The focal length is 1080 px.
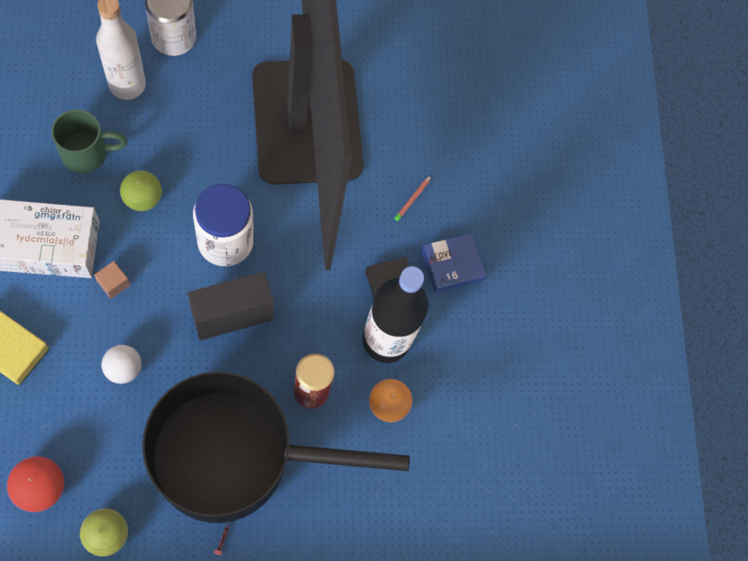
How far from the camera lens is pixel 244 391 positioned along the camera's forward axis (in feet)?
5.183

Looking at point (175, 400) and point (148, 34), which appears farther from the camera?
point (148, 34)

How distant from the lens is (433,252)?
1694 mm

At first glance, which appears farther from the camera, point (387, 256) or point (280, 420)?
point (387, 256)

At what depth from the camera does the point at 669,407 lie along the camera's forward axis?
5.511ft

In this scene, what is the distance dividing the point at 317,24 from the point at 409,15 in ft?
1.554

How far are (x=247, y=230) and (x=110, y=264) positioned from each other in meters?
0.222

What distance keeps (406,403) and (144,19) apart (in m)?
0.784

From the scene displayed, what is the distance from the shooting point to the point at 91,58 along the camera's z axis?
177.0 centimetres

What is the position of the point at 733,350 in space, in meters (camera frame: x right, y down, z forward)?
(0.812, 0.158, 2.435)

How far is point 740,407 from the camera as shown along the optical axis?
7.855 feet

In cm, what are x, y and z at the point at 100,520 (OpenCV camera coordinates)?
(-37.7, 33.0, 148.6)

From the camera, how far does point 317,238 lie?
171.0 cm

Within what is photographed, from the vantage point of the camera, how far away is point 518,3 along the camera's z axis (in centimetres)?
188.5

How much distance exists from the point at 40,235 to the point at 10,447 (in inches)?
12.32

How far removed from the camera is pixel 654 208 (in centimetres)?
178.6
